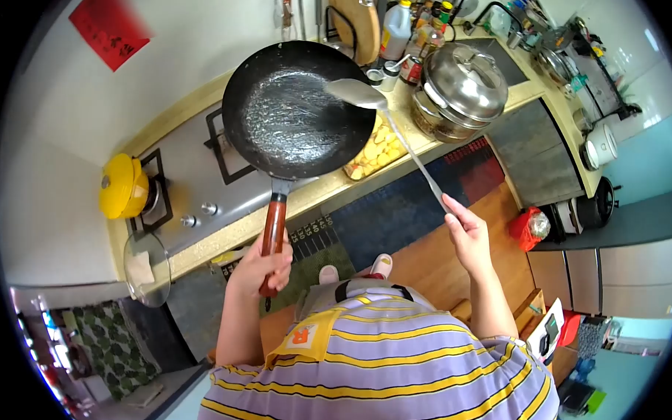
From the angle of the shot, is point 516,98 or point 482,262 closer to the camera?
point 482,262

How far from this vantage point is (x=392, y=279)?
54.35 inches

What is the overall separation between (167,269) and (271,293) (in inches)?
21.05

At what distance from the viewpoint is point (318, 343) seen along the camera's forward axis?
0.256 meters

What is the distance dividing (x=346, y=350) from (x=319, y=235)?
122.7 cm

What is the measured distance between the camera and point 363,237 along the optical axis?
4.815ft

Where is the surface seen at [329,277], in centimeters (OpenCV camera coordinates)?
(-4.4, 41.9, 138.7)

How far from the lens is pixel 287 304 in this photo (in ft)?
4.576

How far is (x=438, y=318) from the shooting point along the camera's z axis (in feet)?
0.961

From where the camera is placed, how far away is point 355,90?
327 mm

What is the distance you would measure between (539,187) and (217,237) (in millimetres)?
1998

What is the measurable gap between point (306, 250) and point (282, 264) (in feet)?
3.733

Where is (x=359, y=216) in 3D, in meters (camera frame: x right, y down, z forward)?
(0.156, 0.040, 1.521)

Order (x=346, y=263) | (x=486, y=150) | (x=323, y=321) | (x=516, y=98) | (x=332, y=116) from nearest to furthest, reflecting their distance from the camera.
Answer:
(x=323, y=321) → (x=332, y=116) → (x=516, y=98) → (x=346, y=263) → (x=486, y=150)

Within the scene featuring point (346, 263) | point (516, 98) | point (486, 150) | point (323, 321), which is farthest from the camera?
point (486, 150)

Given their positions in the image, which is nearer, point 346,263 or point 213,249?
point 213,249

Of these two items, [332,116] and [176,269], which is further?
[176,269]

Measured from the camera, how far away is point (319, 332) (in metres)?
0.277

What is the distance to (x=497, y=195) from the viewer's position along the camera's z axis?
5.488 ft

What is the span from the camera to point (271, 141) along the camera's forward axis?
1.376ft

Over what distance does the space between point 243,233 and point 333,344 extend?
1.570 feet

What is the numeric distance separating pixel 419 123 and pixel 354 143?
0.355 metres

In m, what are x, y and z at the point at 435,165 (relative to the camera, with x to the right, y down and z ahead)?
(0.775, -0.342, 1.637)
